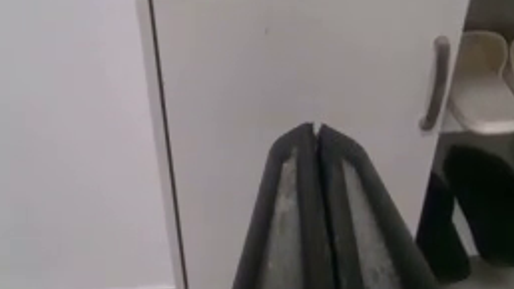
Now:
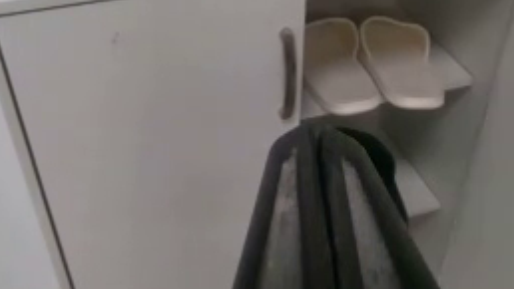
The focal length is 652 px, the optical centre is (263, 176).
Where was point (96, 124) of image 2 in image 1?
[235, 112]
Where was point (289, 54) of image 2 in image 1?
[442, 64]
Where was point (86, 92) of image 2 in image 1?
[231, 79]
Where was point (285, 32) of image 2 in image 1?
[441, 41]
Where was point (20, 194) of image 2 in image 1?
[142, 171]
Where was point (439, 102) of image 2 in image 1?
out of view
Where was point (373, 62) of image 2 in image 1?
out of view
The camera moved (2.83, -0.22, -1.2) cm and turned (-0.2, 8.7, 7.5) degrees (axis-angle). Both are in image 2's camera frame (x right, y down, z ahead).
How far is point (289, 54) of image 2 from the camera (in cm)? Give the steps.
Same point in image 1: (442, 64)
Lens distortion: small
Without the rotation = (442, 64) rotated by (0.2, -8.7, -7.5) degrees = (324, 49)
Parallax in x = 324 - 289 = 35 px
Pixels from centre = 324 - 263 = 61 px
Depth = (focal length * move right - pixels from centre * move ahead) / parallax = (652 * 2.83 - 61 * (-1.2)) / 35 = (1845.16 - (-73.2)) / 35 = 1918.36 / 35 = 54.8 cm
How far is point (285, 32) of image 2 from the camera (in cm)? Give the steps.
Same point in image 1: (441, 41)
Lens distortion: small
Without the rotation = (441, 41) rotated by (0.2, -8.7, -7.5) degrees = (320, 27)
Parallax in x = 320 - 285 = 35 px
Pixels from centre = 320 - 263 = 57 px
Depth = (focal length * move right - pixels from centre * move ahead) / parallax = (652 * 2.83 - 57 * (-1.2)) / 35 = (1845.16 - (-68.4)) / 35 = 1913.56 / 35 = 54.7 cm
